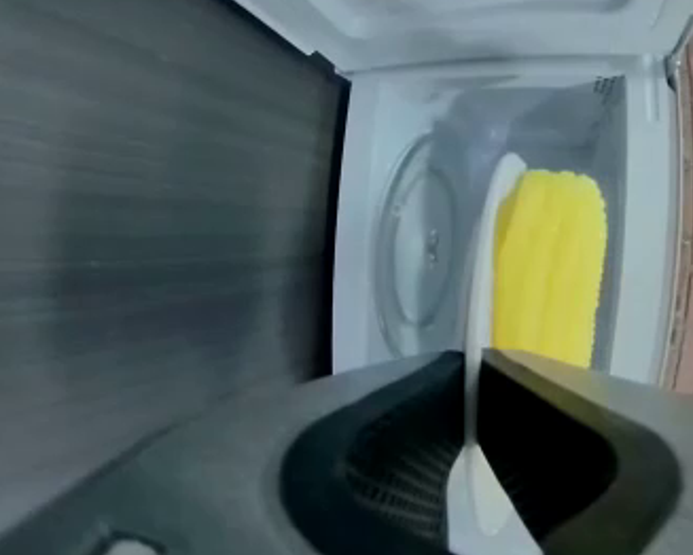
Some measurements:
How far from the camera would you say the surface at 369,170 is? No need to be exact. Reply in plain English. The estimated depth of the surface at 369,170 from the camera is 24 centimeters.
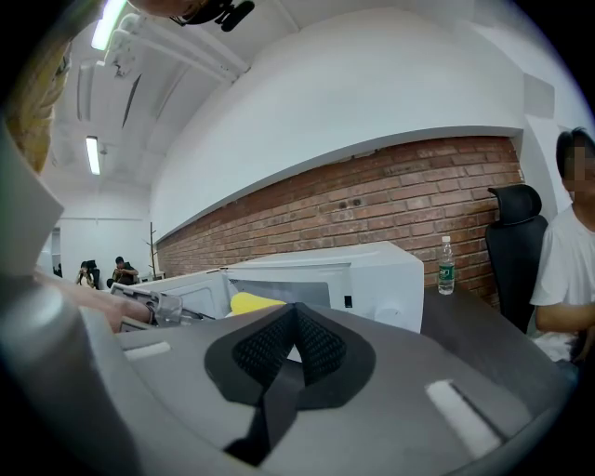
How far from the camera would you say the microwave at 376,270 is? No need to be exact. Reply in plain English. The estimated depth of the microwave at 376,270 from the camera is 16 centimeters.
